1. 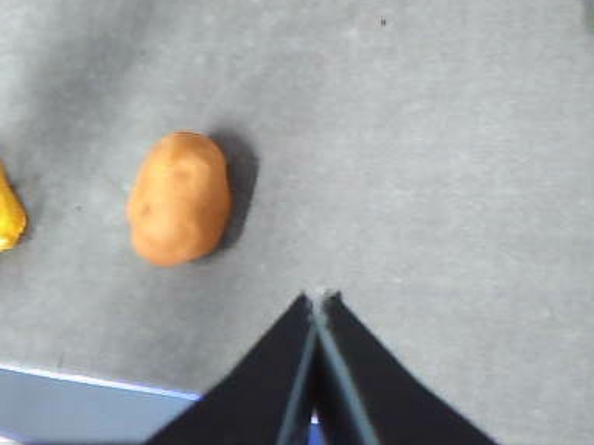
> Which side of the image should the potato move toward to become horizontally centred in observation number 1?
right
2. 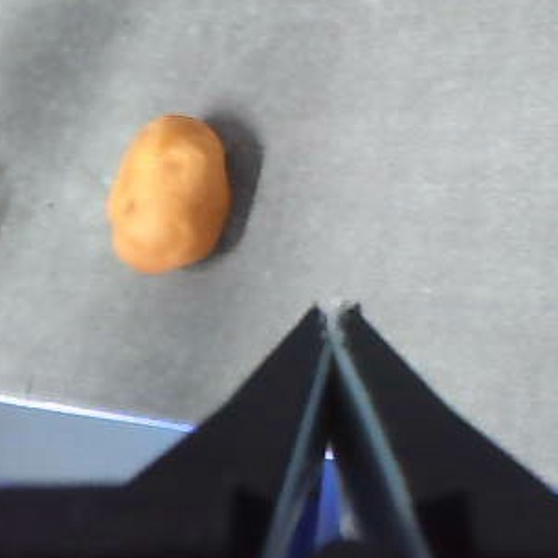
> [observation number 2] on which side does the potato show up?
left
